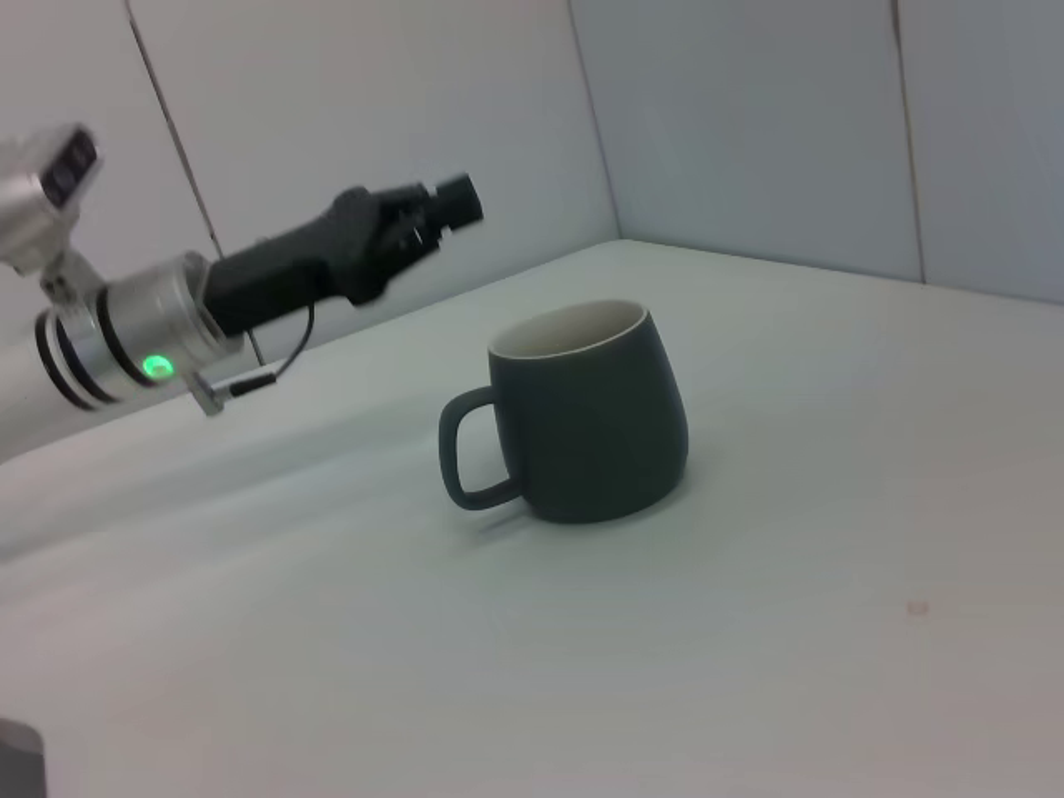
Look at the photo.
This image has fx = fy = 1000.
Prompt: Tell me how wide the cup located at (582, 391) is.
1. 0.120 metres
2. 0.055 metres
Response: 1

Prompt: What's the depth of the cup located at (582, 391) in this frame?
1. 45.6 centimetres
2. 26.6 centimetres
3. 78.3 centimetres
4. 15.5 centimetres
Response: 1

